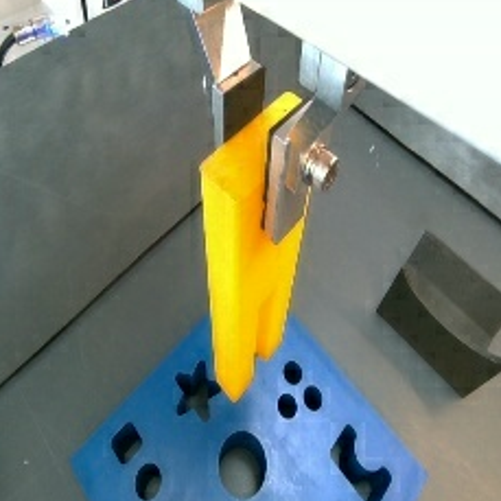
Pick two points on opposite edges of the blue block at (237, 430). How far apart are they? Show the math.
True size ≈ 27.0 cm
Endpoints: (99, 430), (390, 430)
Size in the image = 390 - 99 = 291 px
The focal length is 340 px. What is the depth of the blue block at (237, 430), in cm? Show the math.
Distance = focal length × true size / size in the image = 340 × 27.0 / 291 = 31.5 cm
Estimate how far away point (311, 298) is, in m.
0.435
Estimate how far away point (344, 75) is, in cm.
9.3
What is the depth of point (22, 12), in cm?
69.8
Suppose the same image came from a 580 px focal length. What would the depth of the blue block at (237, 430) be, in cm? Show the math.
Distance = focal length × true size / size in the image = 580 × 27.0 / 291 = 53.8 cm
